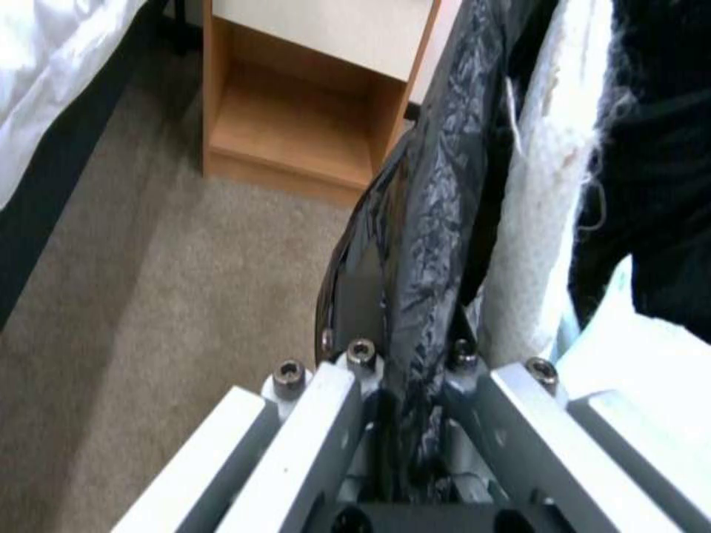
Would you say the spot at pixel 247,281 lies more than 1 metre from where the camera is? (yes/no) no
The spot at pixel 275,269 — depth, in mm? 724 millimetres
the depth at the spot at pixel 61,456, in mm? 469 millimetres
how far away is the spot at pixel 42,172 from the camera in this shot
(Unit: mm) 360 millimetres
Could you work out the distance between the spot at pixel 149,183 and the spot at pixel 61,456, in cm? 40.7 centimetres
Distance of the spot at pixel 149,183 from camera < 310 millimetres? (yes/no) no
